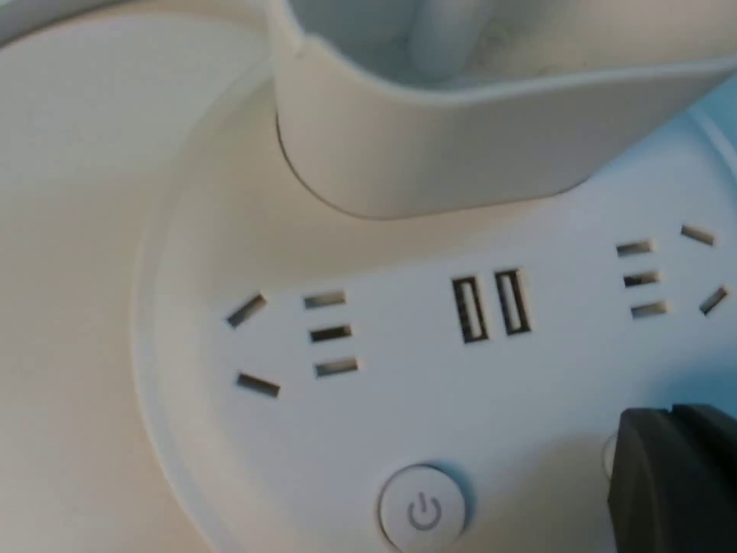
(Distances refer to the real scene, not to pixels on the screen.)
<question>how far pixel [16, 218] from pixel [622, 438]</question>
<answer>13.7 cm</answer>
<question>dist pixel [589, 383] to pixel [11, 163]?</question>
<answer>13.7 cm</answer>
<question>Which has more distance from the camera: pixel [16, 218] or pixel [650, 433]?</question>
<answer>pixel [16, 218]</answer>
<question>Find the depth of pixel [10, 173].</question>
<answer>16.4 cm</answer>
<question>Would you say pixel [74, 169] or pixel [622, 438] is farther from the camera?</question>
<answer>pixel [74, 169]</answer>
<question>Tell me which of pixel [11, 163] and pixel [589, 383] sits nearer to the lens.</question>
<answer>pixel [589, 383]</answer>
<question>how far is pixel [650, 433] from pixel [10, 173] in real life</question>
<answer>14.6 cm</answer>
